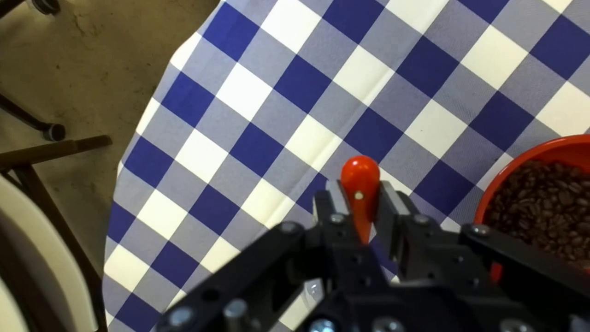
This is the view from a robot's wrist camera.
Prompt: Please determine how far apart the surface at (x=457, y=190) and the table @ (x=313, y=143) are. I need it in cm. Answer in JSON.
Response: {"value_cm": 15.0}

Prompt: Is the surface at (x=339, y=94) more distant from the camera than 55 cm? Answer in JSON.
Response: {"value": false}

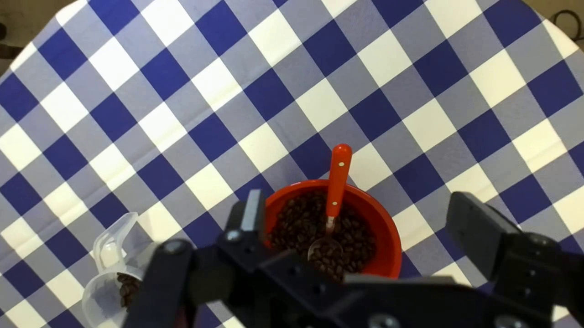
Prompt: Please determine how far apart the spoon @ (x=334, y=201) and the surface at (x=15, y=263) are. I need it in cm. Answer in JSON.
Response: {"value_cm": 43.3}

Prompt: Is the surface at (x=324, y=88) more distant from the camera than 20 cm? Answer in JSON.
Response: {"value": true}

